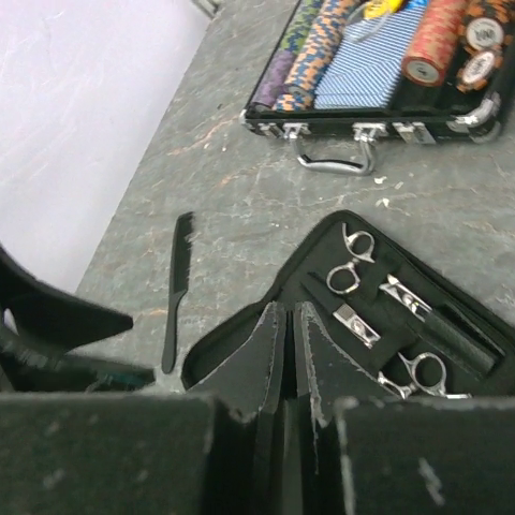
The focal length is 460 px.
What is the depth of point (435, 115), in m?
0.34
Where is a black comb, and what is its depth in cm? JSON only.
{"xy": [179, 268], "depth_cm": 55.6}
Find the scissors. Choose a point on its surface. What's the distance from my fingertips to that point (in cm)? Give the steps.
Where the fingertips would meet: pixel (292, 312), depth ≈ 14.9 cm
Scissors: pixel (359, 256), depth ≈ 36.6 cm
Ahead = object depth − fingertip depth = 36.6 − 14.9 = 21.7 cm
Right of the fingertips ≈ 5.2 cm
Down from the fingertips ≈ -1.9 cm
Total distance = √(ahead² + right² + down²) = √(21.7² + 5.2² + (-1.9)²) = 22.4 cm
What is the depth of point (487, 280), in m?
0.31
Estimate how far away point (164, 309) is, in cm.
54.3
